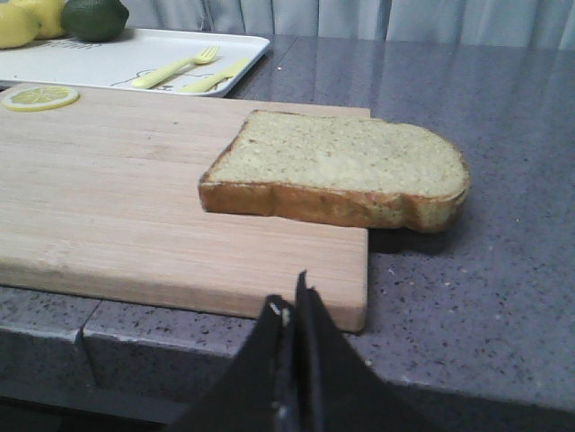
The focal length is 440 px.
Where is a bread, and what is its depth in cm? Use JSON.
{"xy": [346, 171], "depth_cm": 24.7}
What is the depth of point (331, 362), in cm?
8.0
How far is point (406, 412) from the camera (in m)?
0.07
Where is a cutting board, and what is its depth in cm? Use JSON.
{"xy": [104, 220], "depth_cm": 23.3}
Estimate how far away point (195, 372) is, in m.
0.19
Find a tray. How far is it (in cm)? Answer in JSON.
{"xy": [70, 62], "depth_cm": 53.4}
